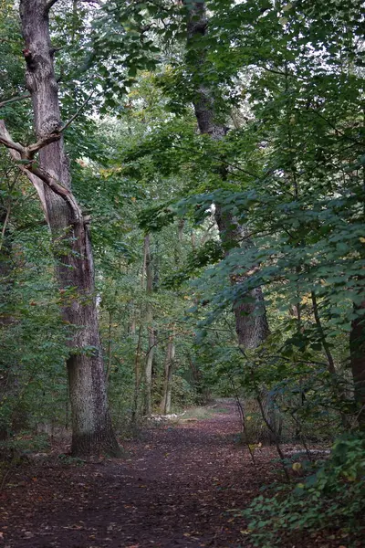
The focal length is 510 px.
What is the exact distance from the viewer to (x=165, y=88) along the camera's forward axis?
9.94m

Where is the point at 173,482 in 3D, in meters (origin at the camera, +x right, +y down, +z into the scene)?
(-0.14, 3.44, 8.39)

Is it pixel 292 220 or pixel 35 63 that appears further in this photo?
pixel 35 63

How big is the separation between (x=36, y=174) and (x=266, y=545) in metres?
6.83

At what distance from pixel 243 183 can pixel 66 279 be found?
12.8 ft

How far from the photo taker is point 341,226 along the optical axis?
3316 millimetres

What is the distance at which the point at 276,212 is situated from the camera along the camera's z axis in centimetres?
395

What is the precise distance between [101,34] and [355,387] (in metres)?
4.51

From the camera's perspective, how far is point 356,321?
14.7 feet

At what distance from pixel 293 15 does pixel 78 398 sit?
24.2 feet

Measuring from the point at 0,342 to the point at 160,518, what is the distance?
282cm

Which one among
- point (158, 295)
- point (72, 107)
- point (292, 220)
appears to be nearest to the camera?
point (292, 220)

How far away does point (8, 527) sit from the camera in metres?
5.32

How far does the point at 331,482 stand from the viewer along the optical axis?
10.7 ft

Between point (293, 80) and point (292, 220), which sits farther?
point (293, 80)

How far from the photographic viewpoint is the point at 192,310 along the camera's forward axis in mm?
3816

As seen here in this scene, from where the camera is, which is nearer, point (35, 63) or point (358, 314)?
point (358, 314)

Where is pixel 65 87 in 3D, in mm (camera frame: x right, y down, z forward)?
(-2408, -3832, 10453)

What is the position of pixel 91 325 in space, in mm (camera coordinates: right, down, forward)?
(-1800, 1022, 10094)

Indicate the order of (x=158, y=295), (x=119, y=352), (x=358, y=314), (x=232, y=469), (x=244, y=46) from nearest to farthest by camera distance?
(x=358, y=314)
(x=244, y=46)
(x=232, y=469)
(x=119, y=352)
(x=158, y=295)

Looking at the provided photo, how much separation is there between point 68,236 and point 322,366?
6027mm

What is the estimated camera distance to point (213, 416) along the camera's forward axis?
84.1ft

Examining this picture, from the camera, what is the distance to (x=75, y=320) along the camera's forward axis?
391 inches
